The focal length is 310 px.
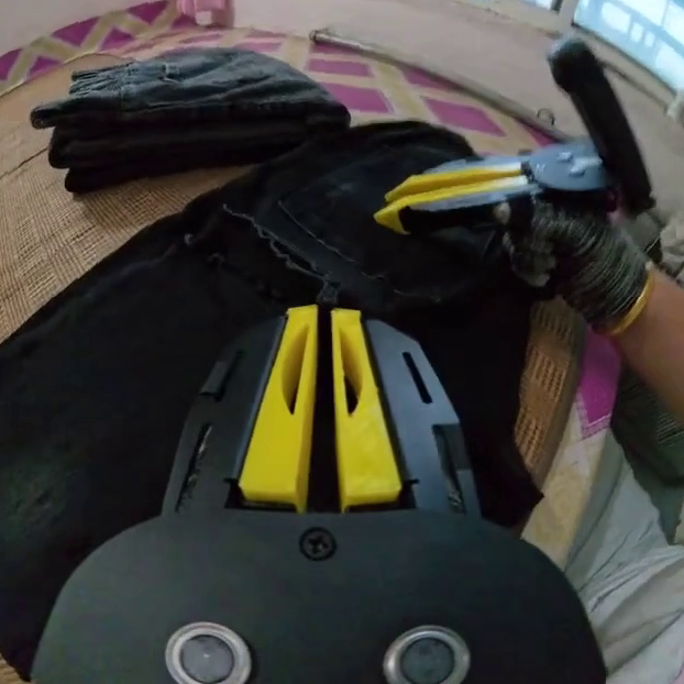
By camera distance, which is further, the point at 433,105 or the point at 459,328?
the point at 433,105

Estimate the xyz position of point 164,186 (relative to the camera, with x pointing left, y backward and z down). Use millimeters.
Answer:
(164, -233, -139)

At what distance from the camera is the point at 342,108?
28.1 cm

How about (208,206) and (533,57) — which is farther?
(533,57)

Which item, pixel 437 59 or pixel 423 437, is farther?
pixel 437 59

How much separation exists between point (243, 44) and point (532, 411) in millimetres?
1141

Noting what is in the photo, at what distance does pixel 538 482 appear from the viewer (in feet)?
0.566

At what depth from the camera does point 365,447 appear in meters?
0.074

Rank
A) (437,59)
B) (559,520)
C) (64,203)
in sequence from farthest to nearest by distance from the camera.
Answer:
1. (437,59)
2. (64,203)
3. (559,520)

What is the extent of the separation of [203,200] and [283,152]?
0.108 m

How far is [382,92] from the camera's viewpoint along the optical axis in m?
0.474

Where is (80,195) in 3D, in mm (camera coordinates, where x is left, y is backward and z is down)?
(258, -216, -137)

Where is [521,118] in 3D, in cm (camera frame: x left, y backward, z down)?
(-43.4, -53.5, -50.9)

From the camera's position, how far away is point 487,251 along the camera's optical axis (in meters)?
0.227

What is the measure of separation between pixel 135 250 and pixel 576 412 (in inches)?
14.33

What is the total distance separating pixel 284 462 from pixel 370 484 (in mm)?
20

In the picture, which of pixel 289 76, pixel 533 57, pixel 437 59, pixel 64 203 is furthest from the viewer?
pixel 437 59

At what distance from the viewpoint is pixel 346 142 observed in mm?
273

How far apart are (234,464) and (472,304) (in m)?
0.191

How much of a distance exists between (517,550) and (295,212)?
23.8 cm

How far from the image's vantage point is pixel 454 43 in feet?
1.734

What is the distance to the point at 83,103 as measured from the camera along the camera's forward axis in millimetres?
162

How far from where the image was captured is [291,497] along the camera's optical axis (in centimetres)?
6.4
